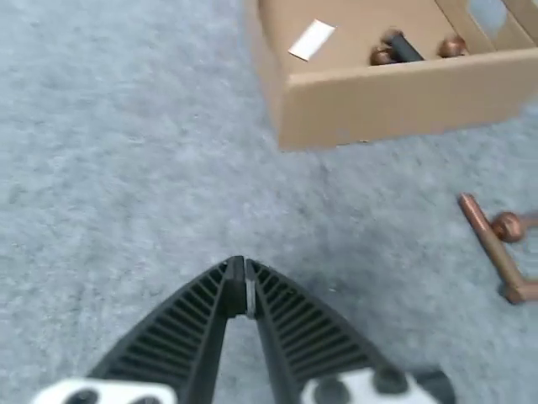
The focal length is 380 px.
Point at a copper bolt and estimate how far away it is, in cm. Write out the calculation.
Position in the image: (510, 226)
Edge pixels: (514, 213), (514, 241)
Size in the image = 241 - 213 = 28 px
True size: about 1.8 cm
Depth = focal length * true size / size in the image = 380 * 1.8 / 28 = 24.4 cm
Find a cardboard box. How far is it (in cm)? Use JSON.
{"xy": [331, 100], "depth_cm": 23.2}
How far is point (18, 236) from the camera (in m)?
0.234
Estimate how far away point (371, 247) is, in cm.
24.2
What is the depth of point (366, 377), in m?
0.077
